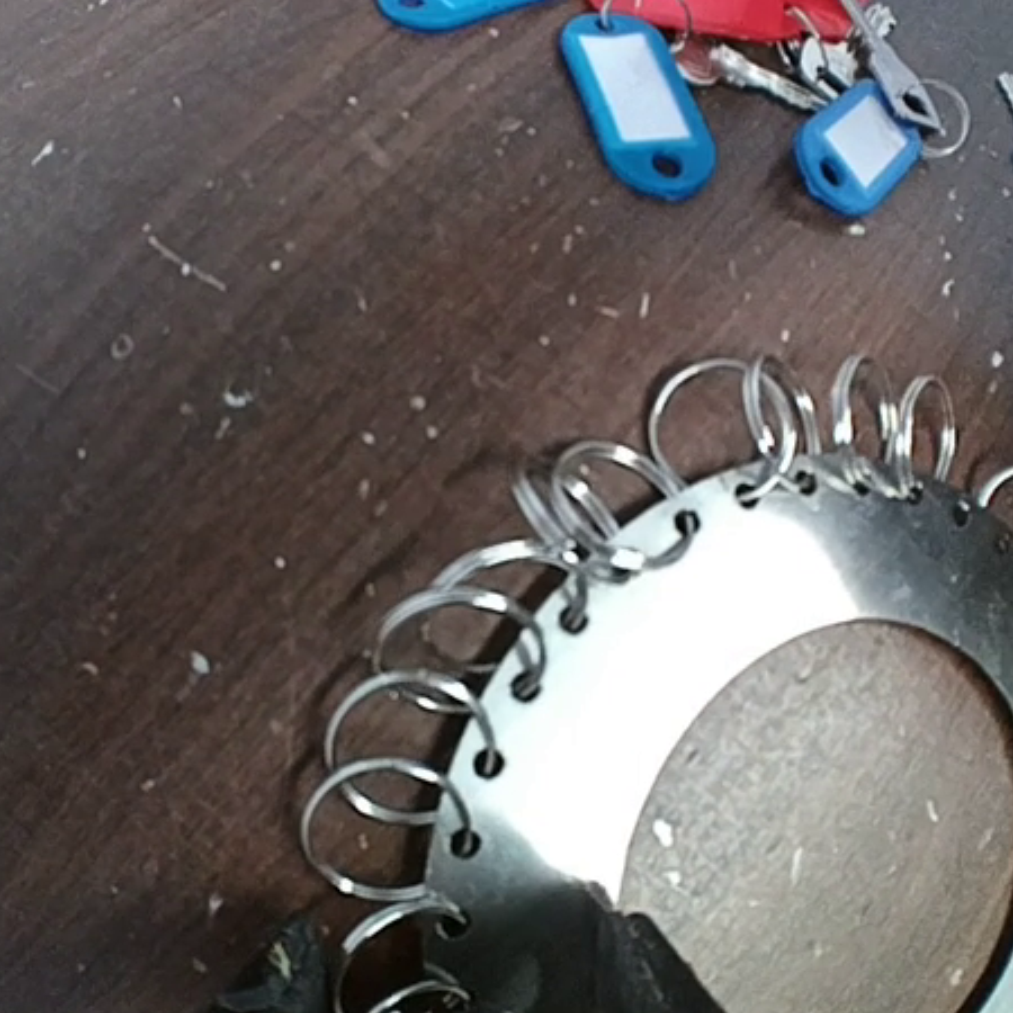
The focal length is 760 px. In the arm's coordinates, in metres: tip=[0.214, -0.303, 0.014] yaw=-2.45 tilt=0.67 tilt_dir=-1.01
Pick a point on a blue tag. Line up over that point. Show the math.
Blue tag: pixel (649, 127)
Spot straight below the gripper: (463, 941)
Offset right in the picture: about 0.035 m
Offset up in the picture: about 0.137 m
Picture right, in the arm's axes = (cos(yaw), sin(yaw)) = (cos(-2.45), sin(-2.45)) = (-0.770, -0.638)
Picture up, in the arm's axes = (-sin(yaw), cos(yaw)) = (0.638, -0.770)
Move = offset right * picture right + offset up * picture up = 0.035 * (-0.770, -0.638) + 0.137 * (0.638, -0.770) = (0.060, -0.128) m
Goal = tip + move = (0.214, -0.303) + (0.060, -0.128) = (0.274, -0.431) m
Length of the move = sqrt(0.060^2 + (-0.128)^2) = 0.141 m
Lined up before the move (within 0.02 m)? 0.141 >= 0.02, so no
